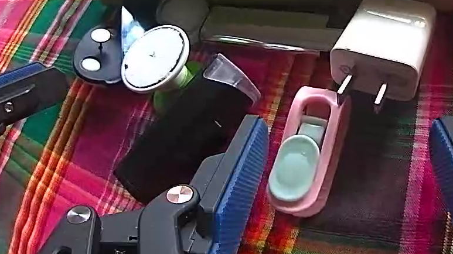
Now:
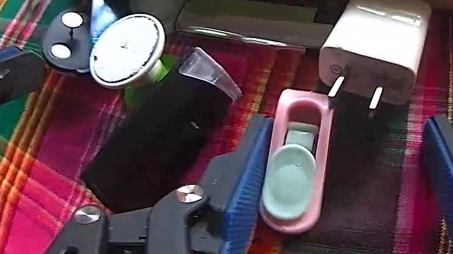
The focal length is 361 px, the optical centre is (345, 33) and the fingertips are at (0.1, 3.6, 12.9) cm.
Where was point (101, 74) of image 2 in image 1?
[131, 81]
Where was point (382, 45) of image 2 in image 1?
[386, 45]
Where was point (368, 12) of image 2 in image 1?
[376, 16]
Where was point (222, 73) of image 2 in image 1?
[243, 76]
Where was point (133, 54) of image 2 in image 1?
[161, 62]
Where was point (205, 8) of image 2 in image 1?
[227, 18]
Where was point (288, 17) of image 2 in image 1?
[303, 24]
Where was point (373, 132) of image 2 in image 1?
[381, 128]
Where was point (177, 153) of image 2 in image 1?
[194, 153]
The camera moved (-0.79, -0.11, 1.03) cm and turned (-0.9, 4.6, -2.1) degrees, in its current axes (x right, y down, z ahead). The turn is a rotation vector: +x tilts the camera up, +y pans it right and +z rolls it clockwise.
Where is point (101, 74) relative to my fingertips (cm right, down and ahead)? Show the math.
Same point in image 1: (131, 81)
Lens distortion: too large to triangulate
Depth by eye ~ 11.1 cm
Right of the camera ~ -9.1 cm
Down from the camera ~ 1.5 cm
Offset = (right, down, depth) - fingertips = (-9.1, 1.5, 11.1) - (0.1, 3.6, 12.9) = (-9.2, -2.1, -1.8) cm
Is that point where the fingertips would close? no
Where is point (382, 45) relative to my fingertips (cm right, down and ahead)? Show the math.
Same point in image 1: (386, 45)
Lens distortion: small
Without the rotation = (386, 45) rotated by (0.9, -4.6, 2.1) degrees = (356, 40)
Shift in x = 356 - 382 = -26 px
Pixels from centre = 356 - 345 = 11 px
Depth = (focal length * move right - pixels from centre * move ahead) / shift = (361 * (-0.79) - 11 * 1.03) / (-26) = (-285.19 - 11.33) / (-26) = -296.52 / (-26) = 11.4 cm
Right of the camera = (x - centre x) * depth / focal length = (382 - 345) * 11.4 / 361 = 1.2 cm
Down from the camera = (y - centre y) * depth / focal length = (45 - 33) * 11.4 / 361 = 0.4 cm
Offset = (right, down, depth) - fingertips = (1.2, 0.4, 11.4) - (0.1, 3.6, 12.9) = (1.1, -3.2, -1.5) cm
Is that point where the fingertips would close? no
